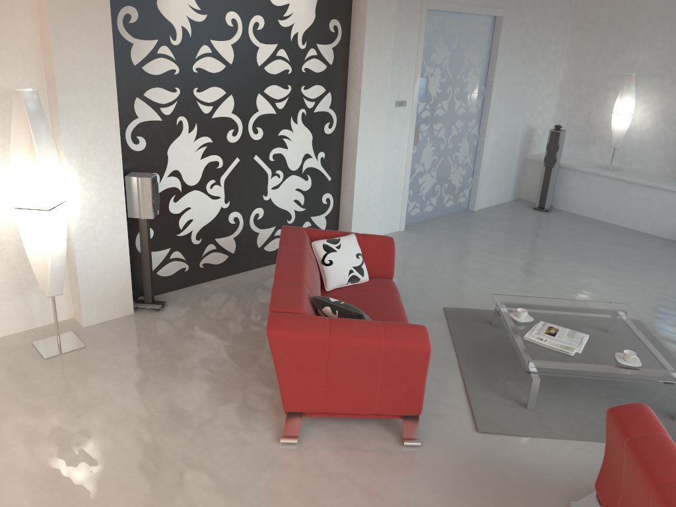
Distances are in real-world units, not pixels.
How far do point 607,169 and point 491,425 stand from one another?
18.1 feet

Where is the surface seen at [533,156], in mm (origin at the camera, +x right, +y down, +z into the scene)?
(2829, -1398, 8462)

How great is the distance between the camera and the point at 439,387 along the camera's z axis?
13.1 ft

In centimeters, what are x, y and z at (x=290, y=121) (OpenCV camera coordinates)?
(-44, -123, 544)

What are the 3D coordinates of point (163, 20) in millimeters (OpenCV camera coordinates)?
(-1300, -1732, 4358)

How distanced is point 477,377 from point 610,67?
19.3 ft

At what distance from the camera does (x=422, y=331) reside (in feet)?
10.9

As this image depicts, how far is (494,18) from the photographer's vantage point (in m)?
7.17

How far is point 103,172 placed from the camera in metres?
4.20

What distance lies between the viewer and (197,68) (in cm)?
466

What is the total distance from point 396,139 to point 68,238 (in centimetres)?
363

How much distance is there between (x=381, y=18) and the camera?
554 cm

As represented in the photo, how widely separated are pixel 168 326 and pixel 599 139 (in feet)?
21.8

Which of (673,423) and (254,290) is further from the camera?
(254,290)

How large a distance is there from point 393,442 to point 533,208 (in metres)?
5.73

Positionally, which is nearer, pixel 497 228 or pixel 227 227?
pixel 227 227

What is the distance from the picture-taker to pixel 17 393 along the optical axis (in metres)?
3.66

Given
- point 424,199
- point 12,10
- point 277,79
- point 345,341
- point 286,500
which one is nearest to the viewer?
point 286,500

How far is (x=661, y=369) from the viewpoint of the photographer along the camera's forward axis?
381cm

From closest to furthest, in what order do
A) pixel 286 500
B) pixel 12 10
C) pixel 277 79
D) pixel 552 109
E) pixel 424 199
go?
pixel 286 500, pixel 12 10, pixel 277 79, pixel 424 199, pixel 552 109

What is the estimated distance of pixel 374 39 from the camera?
5.57 m

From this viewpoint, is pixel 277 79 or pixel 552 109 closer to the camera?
pixel 277 79

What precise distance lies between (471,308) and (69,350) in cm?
324
